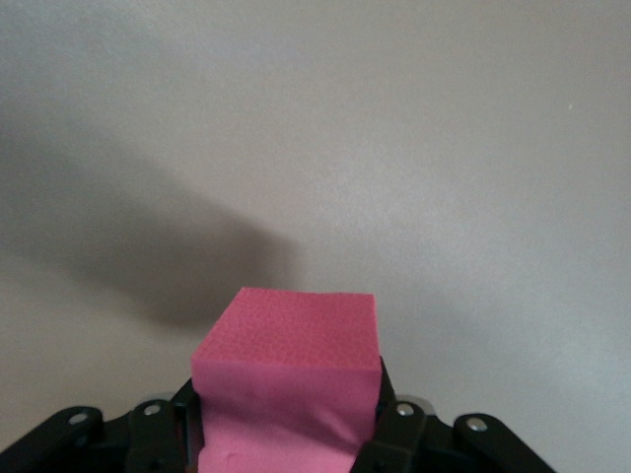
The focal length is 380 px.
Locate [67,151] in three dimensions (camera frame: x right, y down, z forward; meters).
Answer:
(-0.125, -0.045, 0.189)

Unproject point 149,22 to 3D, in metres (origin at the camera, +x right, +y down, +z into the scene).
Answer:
(-0.081, -0.105, 0.182)

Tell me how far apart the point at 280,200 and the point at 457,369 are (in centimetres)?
17.7

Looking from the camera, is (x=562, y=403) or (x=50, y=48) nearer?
(x=50, y=48)

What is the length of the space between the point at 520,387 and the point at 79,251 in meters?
0.32

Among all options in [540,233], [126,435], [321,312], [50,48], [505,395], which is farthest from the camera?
[505,395]

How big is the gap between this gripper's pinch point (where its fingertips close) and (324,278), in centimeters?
8.2

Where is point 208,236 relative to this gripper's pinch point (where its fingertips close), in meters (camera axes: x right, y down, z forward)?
(-0.051, -0.065, 0.050)

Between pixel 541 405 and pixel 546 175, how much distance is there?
0.18m

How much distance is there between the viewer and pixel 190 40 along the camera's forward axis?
0.616 feet

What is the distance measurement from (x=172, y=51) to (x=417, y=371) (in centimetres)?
24.6

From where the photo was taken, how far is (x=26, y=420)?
220 millimetres

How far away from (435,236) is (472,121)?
72 mm

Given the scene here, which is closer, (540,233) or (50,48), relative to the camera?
(50,48)

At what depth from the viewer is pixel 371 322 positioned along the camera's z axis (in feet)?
0.48

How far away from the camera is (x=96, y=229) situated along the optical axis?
7.92 inches

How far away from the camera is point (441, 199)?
0.24m

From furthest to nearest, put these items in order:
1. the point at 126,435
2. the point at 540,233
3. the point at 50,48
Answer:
the point at 540,233 > the point at 50,48 > the point at 126,435

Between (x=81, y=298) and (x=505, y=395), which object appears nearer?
(x=81, y=298)

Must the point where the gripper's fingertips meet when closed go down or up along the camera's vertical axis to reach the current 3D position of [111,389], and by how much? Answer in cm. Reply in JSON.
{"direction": "down", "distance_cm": 2.6}

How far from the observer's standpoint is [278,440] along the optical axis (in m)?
0.13

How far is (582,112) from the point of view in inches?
9.49

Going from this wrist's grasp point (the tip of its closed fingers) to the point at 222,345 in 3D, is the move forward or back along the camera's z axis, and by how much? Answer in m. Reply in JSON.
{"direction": "back", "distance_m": 0.037}

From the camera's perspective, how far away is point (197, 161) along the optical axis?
20.3 cm

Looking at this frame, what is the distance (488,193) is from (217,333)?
190 millimetres

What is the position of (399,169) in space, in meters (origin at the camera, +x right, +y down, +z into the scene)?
(0.048, -0.042, 0.227)

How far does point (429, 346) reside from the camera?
26.4 centimetres
